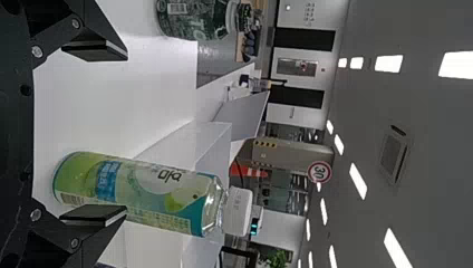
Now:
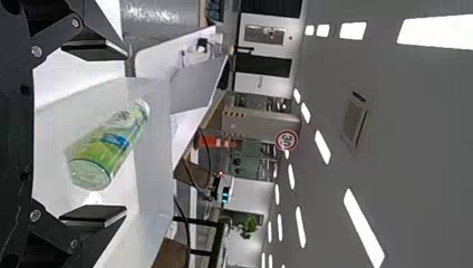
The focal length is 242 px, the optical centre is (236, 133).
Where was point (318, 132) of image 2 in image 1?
[353, 165]
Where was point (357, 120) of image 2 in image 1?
[396, 154]
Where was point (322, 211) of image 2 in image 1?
[359, 252]
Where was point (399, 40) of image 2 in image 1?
[442, 74]
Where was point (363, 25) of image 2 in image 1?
[399, 58]
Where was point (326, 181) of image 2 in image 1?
[363, 218]
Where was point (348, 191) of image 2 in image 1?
[389, 231]
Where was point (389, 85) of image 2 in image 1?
[432, 119]
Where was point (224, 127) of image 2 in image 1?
[254, 157]
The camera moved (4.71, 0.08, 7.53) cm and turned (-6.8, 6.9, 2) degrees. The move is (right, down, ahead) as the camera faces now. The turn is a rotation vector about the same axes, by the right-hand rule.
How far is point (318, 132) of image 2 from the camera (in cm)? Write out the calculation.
In image 1: (353, 165)
Lens distortion: small
Without the rotation = (353, 165) rotated by (6.8, -6.9, -2) degrees = (319, 132)
Disparity in x = 319 - 318 = 1 px, too small to triangulate
Estimated depth: about 602.7 cm
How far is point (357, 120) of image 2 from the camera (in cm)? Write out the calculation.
In image 1: (396, 154)
Lens distortion: small
Without the rotation = (396, 154) rotated by (6.8, -6.9, -2) degrees = (357, 120)
Disparity in x = 357 - 357 = 0 px, too small to triangulate
Estimated depth: about 385.2 cm
